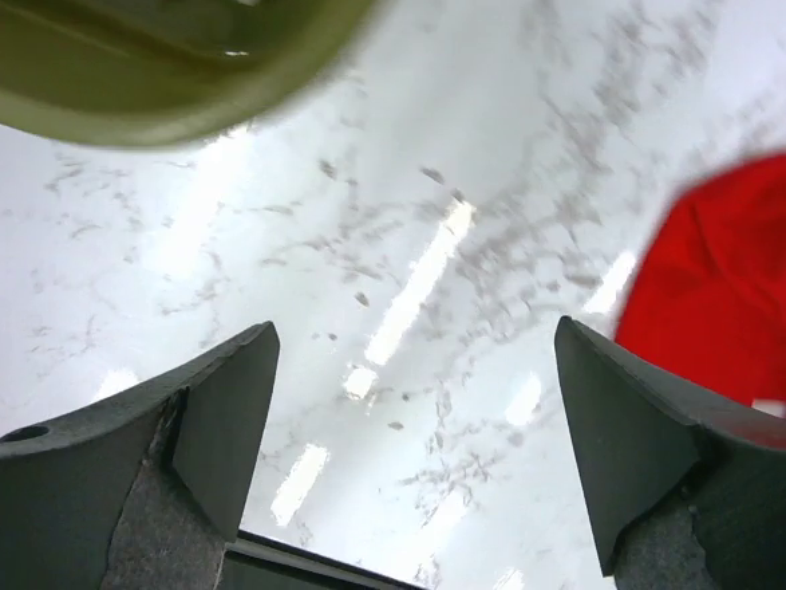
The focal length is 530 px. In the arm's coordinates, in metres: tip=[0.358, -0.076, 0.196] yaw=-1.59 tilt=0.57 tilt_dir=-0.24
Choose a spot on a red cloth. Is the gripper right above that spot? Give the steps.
Red cloth: pixel (731, 309)
Spot straight below the gripper: (377, 206)
Gap right in the image ≈ 0.249 m
Gap up in the image ≈ -0.081 m
Image right, in the arm's axes = (cos(yaw), sin(yaw)) = (cos(-1.59), sin(-1.59)) = (-0.019, -1.000)
Image up, in the arm's axes = (-sin(yaw), cos(yaw)) = (1.000, -0.019)
Move = gap right × image right + gap up × image up = 0.249 × (-0.019, -1.000) + (-0.081) × (1.000, -0.019) = (-0.086, -0.247) m
Goal = tip + move = (0.358, -0.076) + (-0.086, -0.247) = (0.272, -0.323) m
Length of the move = √((-0.086)² + (-0.247)²) = 0.262 m
Lined up (within 0.02 m)? 0.262 ≥ 0.02, so no
